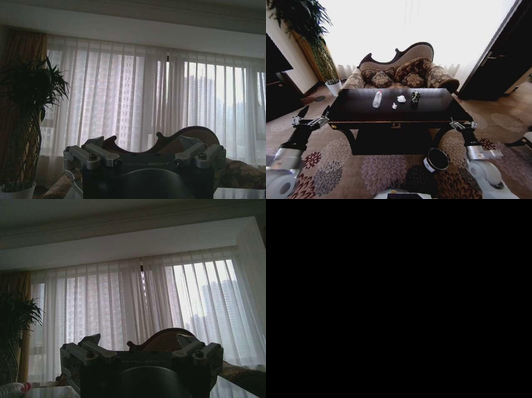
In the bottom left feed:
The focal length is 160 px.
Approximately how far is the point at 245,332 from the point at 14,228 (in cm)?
347.9

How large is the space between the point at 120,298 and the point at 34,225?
5.047ft

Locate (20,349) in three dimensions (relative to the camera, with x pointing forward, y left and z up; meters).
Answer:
(2.504, 1.716, -0.784)

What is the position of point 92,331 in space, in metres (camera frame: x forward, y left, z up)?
(2.556, 0.610, -0.511)

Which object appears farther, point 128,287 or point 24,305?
point 128,287

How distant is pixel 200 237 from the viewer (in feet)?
7.225

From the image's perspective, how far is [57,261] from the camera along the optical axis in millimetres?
2542

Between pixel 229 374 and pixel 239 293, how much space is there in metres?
1.980

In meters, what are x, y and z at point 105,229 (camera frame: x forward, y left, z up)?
(1.981, 0.317, 0.854)

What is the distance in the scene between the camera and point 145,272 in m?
2.782

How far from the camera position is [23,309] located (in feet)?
6.607

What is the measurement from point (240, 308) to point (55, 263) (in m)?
2.999

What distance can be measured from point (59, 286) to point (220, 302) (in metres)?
2.691

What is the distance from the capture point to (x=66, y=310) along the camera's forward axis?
2.706 metres

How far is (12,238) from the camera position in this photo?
2076mm

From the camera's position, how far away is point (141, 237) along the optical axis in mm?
2087

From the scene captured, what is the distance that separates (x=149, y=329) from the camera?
99.18 inches

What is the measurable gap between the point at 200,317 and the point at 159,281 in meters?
0.860

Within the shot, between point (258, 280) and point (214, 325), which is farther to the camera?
point (214, 325)

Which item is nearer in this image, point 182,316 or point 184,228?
point 184,228

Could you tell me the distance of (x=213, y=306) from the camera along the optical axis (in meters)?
2.521
